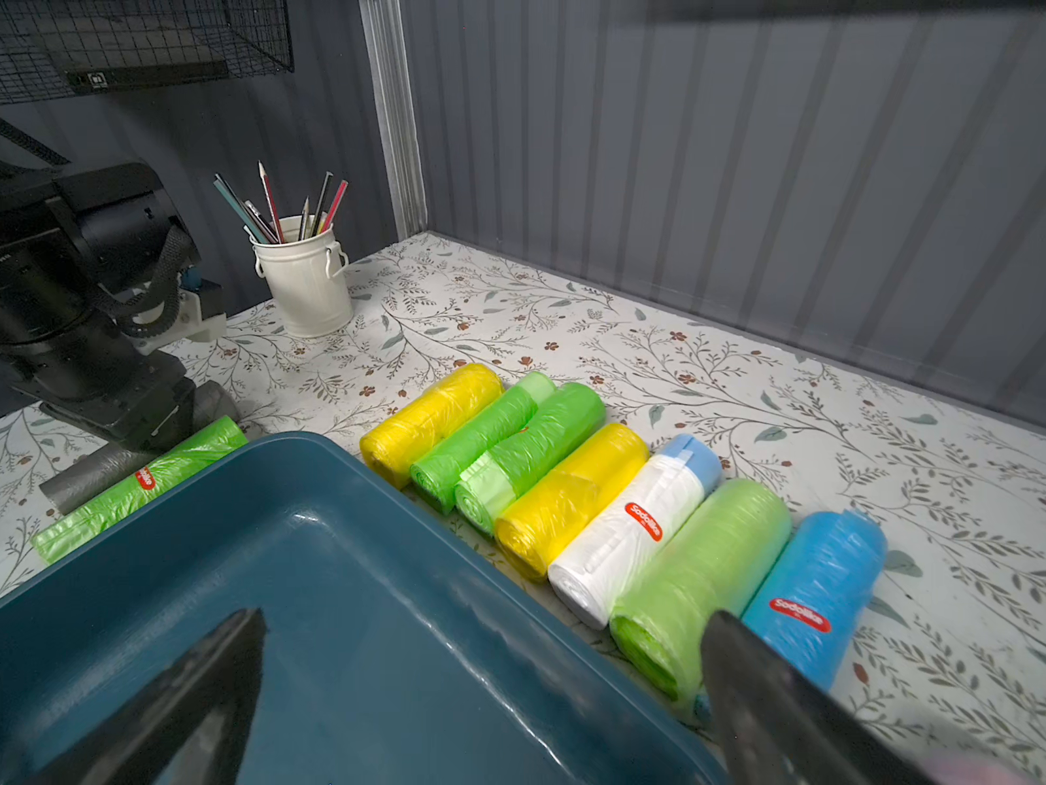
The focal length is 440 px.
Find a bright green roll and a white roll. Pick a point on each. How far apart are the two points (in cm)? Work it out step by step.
Bright green roll: pixel (512, 467), depth ≈ 32.4 cm
White roll: pixel (594, 570), depth ≈ 26.2 cm
Difference across the image ≈ 6.5 cm
Depth difference = 32.4 - 26.2 = 6.2 cm
Straight-line distance = √(difference across the image² + depth difference²) = √(6.5² + 6.2²) = 9.0 cm
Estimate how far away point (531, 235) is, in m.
0.692
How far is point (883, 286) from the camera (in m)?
0.420
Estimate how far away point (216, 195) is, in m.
0.634
